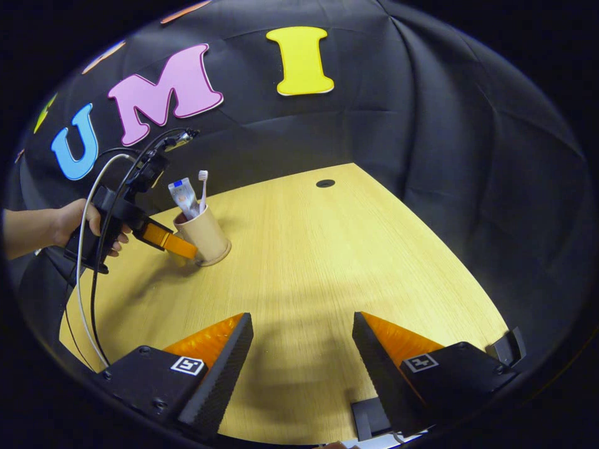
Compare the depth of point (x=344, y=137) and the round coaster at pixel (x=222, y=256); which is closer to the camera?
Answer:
the round coaster at pixel (x=222, y=256)
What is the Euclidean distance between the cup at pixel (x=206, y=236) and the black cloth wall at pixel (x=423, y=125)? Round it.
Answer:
71 cm
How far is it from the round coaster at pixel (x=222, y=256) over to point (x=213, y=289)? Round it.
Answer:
9 cm
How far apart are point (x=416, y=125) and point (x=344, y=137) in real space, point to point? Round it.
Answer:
26 cm
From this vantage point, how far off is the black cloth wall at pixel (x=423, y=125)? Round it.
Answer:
48 cm
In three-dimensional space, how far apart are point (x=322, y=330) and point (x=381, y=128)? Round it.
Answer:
65 cm
